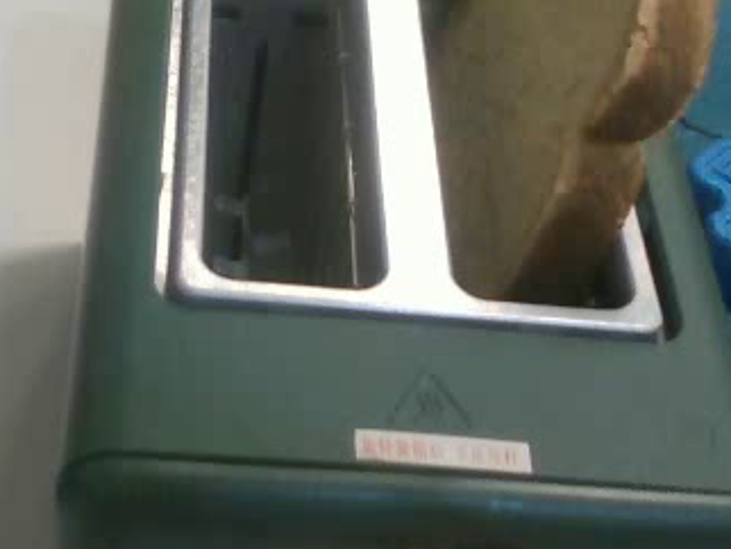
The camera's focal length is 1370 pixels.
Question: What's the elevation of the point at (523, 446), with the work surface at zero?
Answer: approx. 6.2 inches

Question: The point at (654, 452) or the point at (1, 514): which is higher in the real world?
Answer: the point at (654, 452)

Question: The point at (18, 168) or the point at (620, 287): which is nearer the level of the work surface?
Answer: the point at (18, 168)

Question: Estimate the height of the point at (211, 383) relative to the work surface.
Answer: approx. 6.2 inches

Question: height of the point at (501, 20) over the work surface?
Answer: approx. 6.3 inches

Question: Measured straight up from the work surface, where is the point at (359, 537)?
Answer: approx. 5.8 inches

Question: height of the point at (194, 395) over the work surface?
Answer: approx. 6.2 inches

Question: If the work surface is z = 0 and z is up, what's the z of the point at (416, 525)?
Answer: approx. 5.9 inches

